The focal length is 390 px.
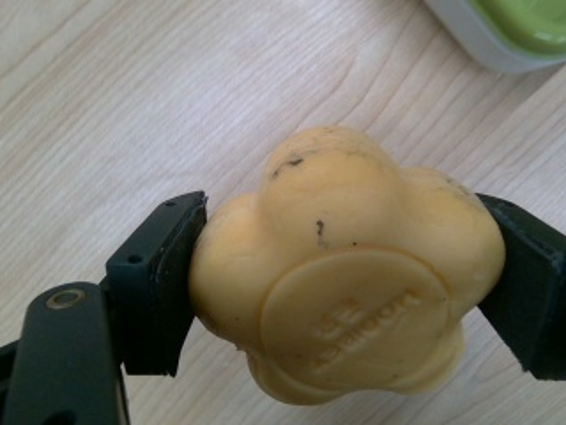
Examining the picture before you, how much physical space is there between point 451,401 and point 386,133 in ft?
0.380

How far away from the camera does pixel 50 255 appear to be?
15.8 cm

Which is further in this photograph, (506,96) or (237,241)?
(506,96)

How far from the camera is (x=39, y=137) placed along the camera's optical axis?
152 mm

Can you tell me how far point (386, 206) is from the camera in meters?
0.061

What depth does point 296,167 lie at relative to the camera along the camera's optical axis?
2.54 inches

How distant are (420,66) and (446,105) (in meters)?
0.018

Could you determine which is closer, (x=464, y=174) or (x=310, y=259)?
(x=310, y=259)

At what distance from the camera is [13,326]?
0.161 meters

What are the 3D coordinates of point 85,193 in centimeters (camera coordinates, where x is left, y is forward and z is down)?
(7.8, 15.4, -0.7)

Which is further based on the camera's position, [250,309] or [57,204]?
[57,204]

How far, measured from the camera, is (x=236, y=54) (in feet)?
0.472

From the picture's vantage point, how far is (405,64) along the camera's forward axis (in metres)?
0.141

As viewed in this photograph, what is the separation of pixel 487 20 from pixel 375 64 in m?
0.042

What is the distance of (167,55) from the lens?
0.145 meters

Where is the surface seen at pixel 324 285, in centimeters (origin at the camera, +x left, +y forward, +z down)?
(-0.7, 6.3, 1.2)

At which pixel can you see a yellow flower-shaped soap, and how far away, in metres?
(344, 266), 0.061 metres

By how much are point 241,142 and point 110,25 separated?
6.5 centimetres
